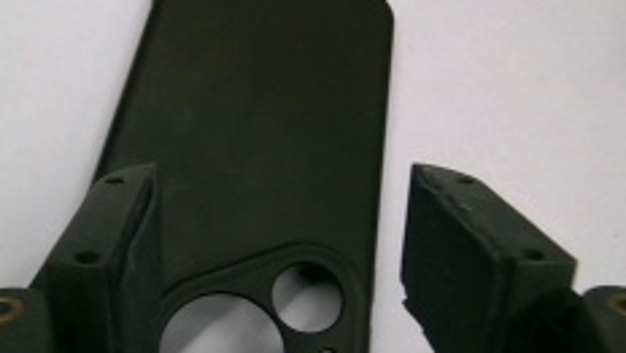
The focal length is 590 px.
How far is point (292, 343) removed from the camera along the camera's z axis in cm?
13.6

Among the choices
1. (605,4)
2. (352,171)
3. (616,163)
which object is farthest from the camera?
(605,4)

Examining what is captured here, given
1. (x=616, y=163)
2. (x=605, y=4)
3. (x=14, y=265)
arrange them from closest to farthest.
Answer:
(x=14, y=265) → (x=616, y=163) → (x=605, y=4)

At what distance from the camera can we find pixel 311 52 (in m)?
0.185

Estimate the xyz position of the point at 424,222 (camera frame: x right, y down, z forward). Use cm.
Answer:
(1.9, 0.8, 10.1)

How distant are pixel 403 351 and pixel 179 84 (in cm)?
9.7

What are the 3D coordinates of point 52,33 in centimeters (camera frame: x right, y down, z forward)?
(-8.2, -4.5, 17.8)

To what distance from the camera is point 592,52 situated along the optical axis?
0.765 ft

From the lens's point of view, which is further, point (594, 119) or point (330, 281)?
point (594, 119)

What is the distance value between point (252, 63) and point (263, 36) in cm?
1.2

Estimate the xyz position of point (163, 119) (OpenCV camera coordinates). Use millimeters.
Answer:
(-42, -16, 161)

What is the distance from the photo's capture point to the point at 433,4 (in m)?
0.226

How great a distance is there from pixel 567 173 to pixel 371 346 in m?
0.093

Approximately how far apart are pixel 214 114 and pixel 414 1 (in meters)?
0.098

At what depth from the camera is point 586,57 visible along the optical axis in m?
0.231

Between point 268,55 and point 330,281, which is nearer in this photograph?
point 330,281

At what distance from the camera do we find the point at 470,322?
0.086 metres

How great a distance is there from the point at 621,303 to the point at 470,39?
16.0 centimetres

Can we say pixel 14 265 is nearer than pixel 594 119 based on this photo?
Yes

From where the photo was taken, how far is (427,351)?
0.159 m

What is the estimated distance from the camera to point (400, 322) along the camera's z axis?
0.161m

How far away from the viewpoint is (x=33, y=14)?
0.180 meters

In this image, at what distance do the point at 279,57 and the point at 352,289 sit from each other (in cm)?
7.5
